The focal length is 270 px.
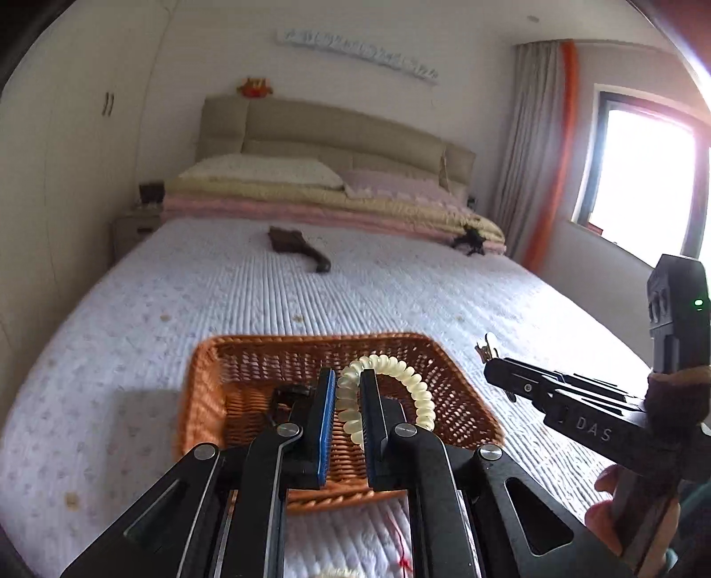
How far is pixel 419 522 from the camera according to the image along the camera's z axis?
4.3cm

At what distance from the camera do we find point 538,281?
1138mm

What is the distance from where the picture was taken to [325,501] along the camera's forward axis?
0.489 feet

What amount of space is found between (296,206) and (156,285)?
70.4 cm

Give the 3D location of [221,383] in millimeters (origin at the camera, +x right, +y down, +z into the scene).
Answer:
(-140, 86, 268)

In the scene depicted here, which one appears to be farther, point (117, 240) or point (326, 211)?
point (117, 240)

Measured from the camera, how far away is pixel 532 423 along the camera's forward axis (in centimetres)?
31.7

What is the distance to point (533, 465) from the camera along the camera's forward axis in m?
0.248

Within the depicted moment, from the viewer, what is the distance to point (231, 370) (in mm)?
278

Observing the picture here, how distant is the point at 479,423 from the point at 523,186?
218.8 centimetres

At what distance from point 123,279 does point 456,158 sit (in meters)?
2.039

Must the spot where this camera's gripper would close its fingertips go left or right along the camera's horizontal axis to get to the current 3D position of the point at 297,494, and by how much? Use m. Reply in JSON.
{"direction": "left", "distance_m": 0.035}

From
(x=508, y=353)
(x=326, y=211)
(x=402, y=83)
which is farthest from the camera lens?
(x=402, y=83)

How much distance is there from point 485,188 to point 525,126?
0.712 m

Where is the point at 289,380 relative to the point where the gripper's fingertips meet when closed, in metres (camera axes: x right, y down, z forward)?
(-0.069, 0.053, 0.173)

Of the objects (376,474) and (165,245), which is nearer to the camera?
(376,474)

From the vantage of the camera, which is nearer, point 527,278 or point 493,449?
point 493,449

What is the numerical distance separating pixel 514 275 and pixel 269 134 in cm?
149.5

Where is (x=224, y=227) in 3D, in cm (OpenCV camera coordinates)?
(-42.2, -26.0, 83.5)

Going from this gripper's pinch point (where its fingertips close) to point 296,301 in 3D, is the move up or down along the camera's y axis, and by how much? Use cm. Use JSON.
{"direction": "up", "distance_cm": 4.1}

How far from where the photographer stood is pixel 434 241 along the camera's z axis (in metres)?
1.263

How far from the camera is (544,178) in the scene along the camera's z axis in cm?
152.3

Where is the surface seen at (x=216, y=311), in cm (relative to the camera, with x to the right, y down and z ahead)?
(-22.0, 1.2, 41.7)

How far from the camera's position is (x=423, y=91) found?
1.478 metres

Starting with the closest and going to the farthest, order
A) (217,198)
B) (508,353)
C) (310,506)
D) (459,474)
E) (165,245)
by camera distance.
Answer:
(459,474), (310,506), (508,353), (165,245), (217,198)

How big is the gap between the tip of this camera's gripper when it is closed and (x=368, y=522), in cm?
16.7

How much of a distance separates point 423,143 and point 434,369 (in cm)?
176.6
